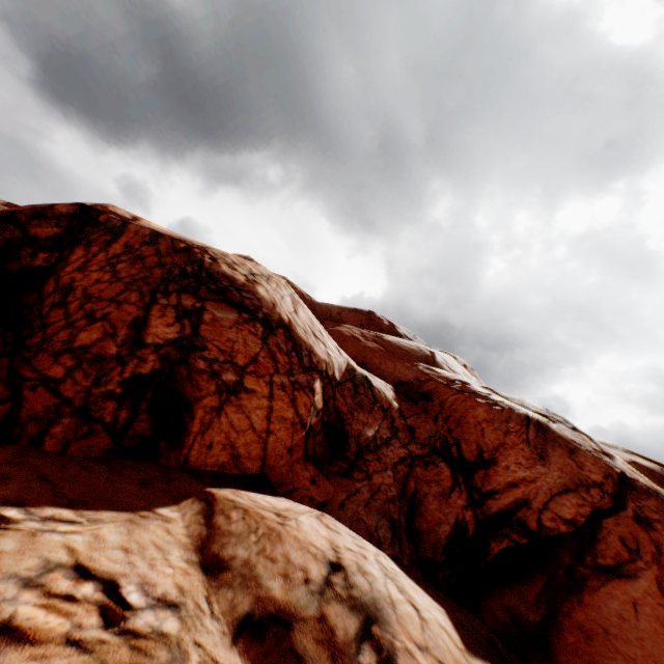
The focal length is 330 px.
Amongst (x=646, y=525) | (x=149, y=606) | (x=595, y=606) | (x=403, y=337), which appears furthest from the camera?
(x=403, y=337)

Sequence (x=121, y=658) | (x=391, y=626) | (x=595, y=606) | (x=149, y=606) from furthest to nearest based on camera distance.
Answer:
1. (x=595, y=606)
2. (x=391, y=626)
3. (x=149, y=606)
4. (x=121, y=658)

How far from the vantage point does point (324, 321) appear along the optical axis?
22688mm

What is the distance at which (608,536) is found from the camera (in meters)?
12.1

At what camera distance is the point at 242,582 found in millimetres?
5031

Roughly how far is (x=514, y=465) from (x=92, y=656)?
1246 centimetres

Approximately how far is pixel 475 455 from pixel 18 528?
41.5ft

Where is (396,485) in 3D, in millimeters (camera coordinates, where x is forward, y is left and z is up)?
(11273, -2202, -5196)

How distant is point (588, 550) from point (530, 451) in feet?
12.5

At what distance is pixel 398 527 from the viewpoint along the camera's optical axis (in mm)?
10148

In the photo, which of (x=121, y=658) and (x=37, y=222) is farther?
(x=37, y=222)

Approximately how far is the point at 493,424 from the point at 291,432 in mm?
8163

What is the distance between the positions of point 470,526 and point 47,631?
11.6m

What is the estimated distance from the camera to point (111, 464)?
21.7 feet

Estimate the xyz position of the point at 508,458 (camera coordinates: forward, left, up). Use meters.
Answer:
(12.03, -6.41, -4.57)

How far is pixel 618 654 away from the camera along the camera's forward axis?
416 inches

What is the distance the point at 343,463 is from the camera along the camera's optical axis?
10914mm

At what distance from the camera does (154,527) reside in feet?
18.1

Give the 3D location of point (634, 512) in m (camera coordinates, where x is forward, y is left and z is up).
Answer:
(12.30, -11.20, -6.67)

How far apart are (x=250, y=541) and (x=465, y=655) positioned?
4.05 m

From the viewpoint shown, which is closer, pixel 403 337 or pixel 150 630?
pixel 150 630

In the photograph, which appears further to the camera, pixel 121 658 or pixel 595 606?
pixel 595 606

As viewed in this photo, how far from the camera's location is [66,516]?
493cm
